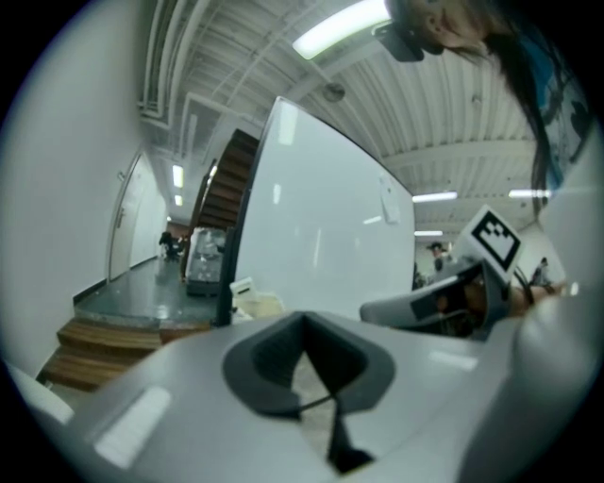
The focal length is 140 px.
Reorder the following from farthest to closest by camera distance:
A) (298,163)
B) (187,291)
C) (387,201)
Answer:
1. (187,291)
2. (387,201)
3. (298,163)

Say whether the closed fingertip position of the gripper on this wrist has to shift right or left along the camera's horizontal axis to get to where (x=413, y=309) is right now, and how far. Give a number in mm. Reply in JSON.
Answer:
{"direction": "right", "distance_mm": 104}

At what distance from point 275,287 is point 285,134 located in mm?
540

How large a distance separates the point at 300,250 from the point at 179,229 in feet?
16.941

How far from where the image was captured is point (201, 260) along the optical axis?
78.71 inches

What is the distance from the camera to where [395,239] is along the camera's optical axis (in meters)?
0.797

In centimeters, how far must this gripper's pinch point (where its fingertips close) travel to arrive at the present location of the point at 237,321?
24.0

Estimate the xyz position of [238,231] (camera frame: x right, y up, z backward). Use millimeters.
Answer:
(-177, 27, -367)

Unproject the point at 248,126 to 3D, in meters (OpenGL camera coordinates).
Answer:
(-0.752, 1.576, -1.574)

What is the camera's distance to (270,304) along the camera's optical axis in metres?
0.351

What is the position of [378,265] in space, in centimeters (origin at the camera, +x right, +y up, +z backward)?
(39.0, -12.6, -68.2)

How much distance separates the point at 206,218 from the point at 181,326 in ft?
8.013

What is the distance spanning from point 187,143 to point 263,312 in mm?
2960

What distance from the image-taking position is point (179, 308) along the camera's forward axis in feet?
4.352

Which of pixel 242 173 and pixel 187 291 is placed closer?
pixel 187 291

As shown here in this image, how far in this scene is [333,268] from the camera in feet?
1.721

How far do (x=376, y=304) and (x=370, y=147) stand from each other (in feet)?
9.111

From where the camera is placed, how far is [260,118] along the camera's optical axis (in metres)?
1.457

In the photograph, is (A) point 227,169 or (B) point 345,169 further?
(A) point 227,169

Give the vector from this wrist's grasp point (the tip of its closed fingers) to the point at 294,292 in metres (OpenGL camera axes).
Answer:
(-0.035, -0.112, -0.330)

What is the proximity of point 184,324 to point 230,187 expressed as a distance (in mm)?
2336

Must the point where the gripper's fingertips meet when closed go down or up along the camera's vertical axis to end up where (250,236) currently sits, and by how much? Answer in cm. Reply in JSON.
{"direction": "up", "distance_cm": 6.8}

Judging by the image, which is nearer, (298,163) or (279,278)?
(279,278)

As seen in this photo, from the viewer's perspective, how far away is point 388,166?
7.008 ft

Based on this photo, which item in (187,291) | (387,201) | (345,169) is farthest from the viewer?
(187,291)

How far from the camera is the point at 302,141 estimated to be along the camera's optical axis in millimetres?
493

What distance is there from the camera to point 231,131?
5.429 feet
